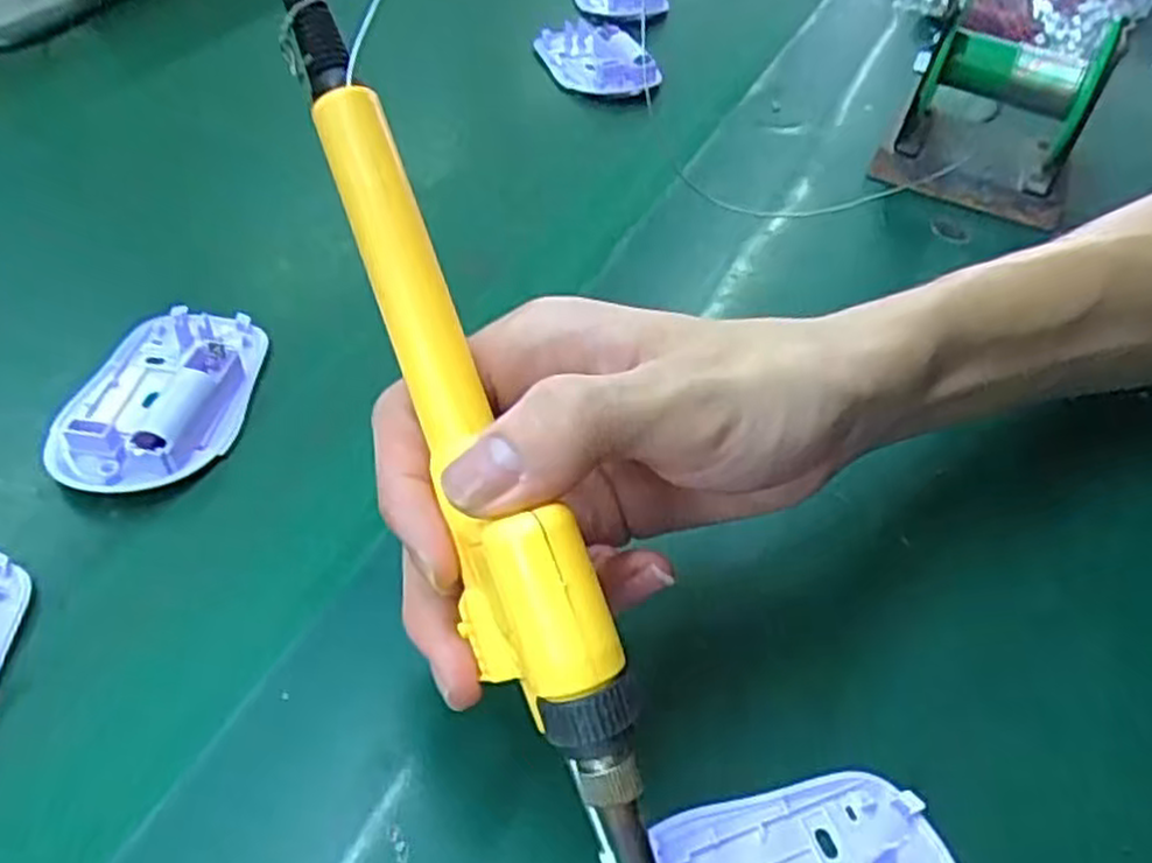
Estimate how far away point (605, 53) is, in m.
0.531
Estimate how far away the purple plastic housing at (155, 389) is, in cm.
32.0
